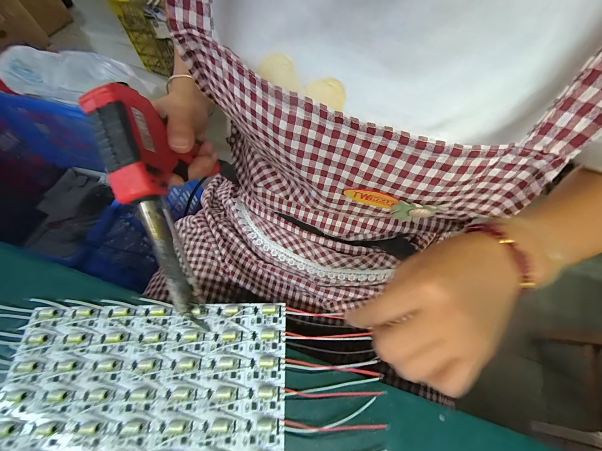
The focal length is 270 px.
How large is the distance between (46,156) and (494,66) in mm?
1434

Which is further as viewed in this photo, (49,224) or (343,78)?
(49,224)

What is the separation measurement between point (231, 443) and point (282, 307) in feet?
0.364

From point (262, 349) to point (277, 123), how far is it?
0.193 metres

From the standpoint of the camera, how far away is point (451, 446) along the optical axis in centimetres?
20.7

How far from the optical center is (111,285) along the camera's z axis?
10.36 inches

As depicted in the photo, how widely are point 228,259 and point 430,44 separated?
305mm

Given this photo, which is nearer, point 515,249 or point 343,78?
point 343,78

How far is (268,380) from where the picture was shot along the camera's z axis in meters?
0.230

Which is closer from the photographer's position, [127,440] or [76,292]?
[127,440]

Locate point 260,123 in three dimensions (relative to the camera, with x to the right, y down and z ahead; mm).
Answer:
(-29, -73, 190)

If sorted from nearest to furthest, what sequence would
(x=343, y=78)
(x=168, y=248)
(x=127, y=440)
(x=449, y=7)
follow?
1. (x=449, y=7)
2. (x=343, y=78)
3. (x=168, y=248)
4. (x=127, y=440)

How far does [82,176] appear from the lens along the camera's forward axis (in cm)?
116.6

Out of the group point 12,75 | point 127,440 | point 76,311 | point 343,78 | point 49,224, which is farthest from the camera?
point 49,224

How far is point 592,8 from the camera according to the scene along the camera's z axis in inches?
4.93

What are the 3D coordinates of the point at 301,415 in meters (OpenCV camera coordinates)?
(0.000, 0.158, 0.220)

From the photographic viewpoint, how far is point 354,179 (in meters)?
0.196

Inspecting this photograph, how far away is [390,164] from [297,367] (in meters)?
0.188

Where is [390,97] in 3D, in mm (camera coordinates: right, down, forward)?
(54, -77, 160)

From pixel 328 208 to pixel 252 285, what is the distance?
0.173m

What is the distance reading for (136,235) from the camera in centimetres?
77.9

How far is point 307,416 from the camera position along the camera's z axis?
0.722 ft

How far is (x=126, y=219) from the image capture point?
27.97 inches
